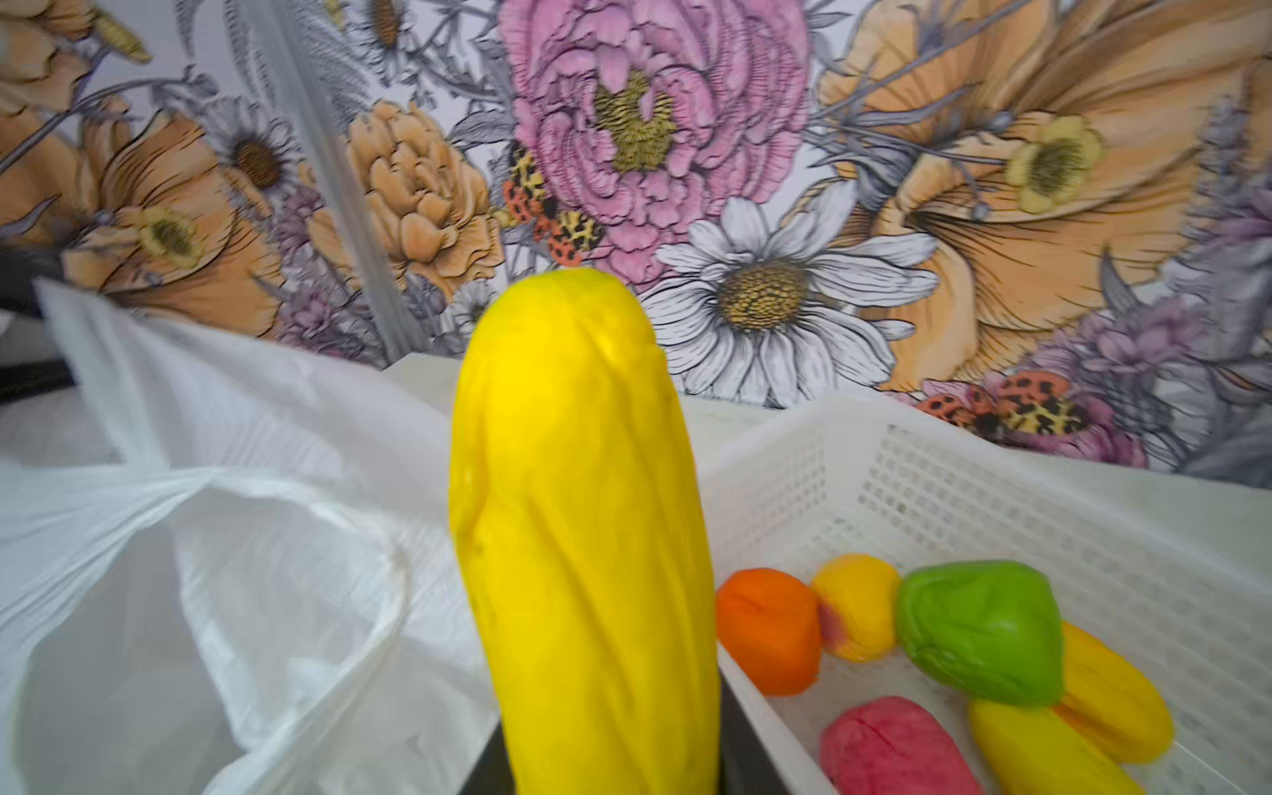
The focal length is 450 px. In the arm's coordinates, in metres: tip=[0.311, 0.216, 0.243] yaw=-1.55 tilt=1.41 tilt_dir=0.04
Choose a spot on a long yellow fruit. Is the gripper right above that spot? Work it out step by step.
Long yellow fruit: pixel (572, 655)
Where the gripper would land: (618, 676)
Gap right in the image ≈ -0.002 m
Gap up in the image ≈ -0.015 m, after correcting for the viewing angle (in raw pixels, the point is above the landing spot)
Image right, in the arm's axes = (cos(yaw), sin(yaw)) = (cos(-1.55), sin(-1.55)) = (0.021, -1.000)
Image up, in the arm's axes = (-sin(yaw), cos(yaw)) = (1.000, 0.021)
Move = gap right × image right + gap up × image up = -0.002 × (0.021, -1.000) + (-0.015) × (1.000, 0.021) = (-0.015, 0.002) m
New position = tip + move = (0.311, 0.216) + (-0.015, 0.002) = (0.296, 0.218) m
Distance to move = √((-0.015)² + 0.002²) = 0.015 m
Lined up (within 0.02 m)? 0.015 < 0.02, so yes
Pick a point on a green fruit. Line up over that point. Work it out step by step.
Green fruit: pixel (978, 614)
Where the gripper would land: (618, 676)
Gap right in the image ≈ 0.173 m
Gap up in the image ≈ 0.084 m
Image right, in the arm's axes = (cos(yaw), sin(yaw)) = (cos(-1.55), sin(-1.55)) = (0.021, -1.000)
Image up, in the arm's axes = (-sin(yaw), cos(yaw)) = (1.000, 0.021)
Move = gap right × image right + gap up × image up = 0.173 × (0.021, -1.000) + 0.084 × (1.000, 0.021) = (0.088, -0.171) m
New position = tip + move = (0.311, 0.216) + (0.088, -0.171) = (0.399, 0.045) m
Distance to move = √(0.088² + (-0.171)²) = 0.192 m
Lined up before moving (within 0.02 m)? 0.192 ≥ 0.02, so no
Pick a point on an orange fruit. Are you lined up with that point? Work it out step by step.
Orange fruit: pixel (766, 605)
Where the gripper would land: (618, 676)
Gap right in the image ≈ 0.076 m
Gap up in the image ≈ 0.119 m
Image right, in the arm's axes = (cos(yaw), sin(yaw)) = (cos(-1.55), sin(-1.55)) = (0.021, -1.000)
Image up, in the arm's axes = (-sin(yaw), cos(yaw)) = (1.000, 0.021)
Move = gap right × image right + gap up × image up = 0.076 × (0.021, -1.000) + 0.119 × (1.000, 0.021) = (0.121, -0.074) m
New position = tip + move = (0.311, 0.216) + (0.121, -0.074) = (0.432, 0.142) m
Distance to move = √(0.121² + (-0.074)²) = 0.142 m
Lined up (within 0.02 m)? 0.142 ≥ 0.02, so no
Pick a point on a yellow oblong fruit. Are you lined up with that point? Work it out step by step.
Yellow oblong fruit: pixel (1044, 760)
Where the gripper would land: (618, 676)
Gap right in the image ≈ 0.197 m
Gap up in the image ≈ 0.041 m, after correcting for the viewing angle (in raw pixels, the point is below the landing spot)
Image right, in the arm's axes = (cos(yaw), sin(yaw)) = (cos(-1.55), sin(-1.55)) = (0.021, -1.000)
Image up, in the arm's axes = (-sin(yaw), cos(yaw)) = (1.000, 0.021)
Move = gap right × image right + gap up × image up = 0.197 × (0.021, -1.000) + 0.041 × (1.000, 0.021) = (0.045, -0.196) m
New position = tip + move = (0.311, 0.216) + (0.045, -0.196) = (0.356, 0.020) m
Distance to move = √(0.045² + (-0.196)²) = 0.201 m
Lined up (within 0.02 m)? 0.201 ≥ 0.02, so no
